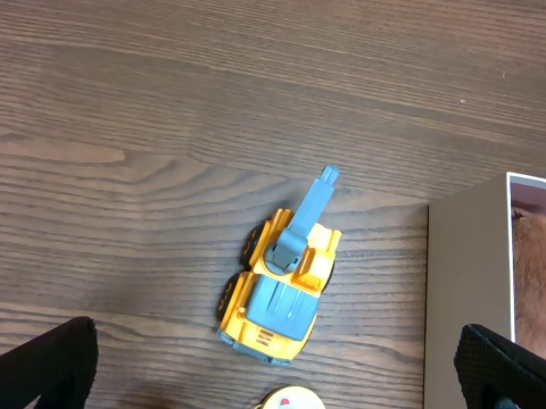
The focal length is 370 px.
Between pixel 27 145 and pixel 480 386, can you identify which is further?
pixel 27 145

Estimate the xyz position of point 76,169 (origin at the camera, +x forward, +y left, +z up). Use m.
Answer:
(0.283, 0.149, 0.026)

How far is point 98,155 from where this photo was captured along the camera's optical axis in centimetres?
28.8

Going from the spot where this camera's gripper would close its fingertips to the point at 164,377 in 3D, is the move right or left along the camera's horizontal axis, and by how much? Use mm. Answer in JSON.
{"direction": "left", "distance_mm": 76}

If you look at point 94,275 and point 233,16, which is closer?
point 94,275

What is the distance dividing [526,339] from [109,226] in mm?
308

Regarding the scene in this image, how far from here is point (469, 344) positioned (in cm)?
8.9

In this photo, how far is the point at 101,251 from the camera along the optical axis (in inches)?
10.66

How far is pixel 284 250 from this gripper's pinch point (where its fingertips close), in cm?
12.1

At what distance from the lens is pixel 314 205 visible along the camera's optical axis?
0.728ft

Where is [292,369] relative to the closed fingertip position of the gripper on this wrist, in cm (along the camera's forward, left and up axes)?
(17.7, -1.4, -8.8)

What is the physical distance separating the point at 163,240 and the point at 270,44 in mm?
200

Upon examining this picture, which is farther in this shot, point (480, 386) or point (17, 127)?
point (17, 127)

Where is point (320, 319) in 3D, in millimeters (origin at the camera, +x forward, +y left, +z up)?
(284, -36, -89)

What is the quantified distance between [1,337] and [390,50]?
0.398 meters

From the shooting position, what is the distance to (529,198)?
0.847 ft

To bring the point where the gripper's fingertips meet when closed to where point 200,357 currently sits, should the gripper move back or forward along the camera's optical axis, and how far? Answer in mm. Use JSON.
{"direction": "forward", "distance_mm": 169}

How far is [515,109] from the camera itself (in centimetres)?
36.6

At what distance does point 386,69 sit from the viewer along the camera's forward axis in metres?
0.352

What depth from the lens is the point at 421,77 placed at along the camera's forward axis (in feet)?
1.171

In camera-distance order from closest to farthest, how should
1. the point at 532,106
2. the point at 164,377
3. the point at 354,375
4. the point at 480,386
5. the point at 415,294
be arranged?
the point at 480,386
the point at 164,377
the point at 354,375
the point at 415,294
the point at 532,106

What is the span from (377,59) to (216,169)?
0.628ft

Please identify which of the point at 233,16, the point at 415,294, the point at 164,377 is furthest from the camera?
the point at 233,16

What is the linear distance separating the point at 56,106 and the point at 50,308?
15.5 cm

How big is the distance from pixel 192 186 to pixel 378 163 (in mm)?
161

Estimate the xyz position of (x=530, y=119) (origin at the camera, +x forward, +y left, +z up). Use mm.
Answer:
(366, -261, 86)

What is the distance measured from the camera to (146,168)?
29.2 cm
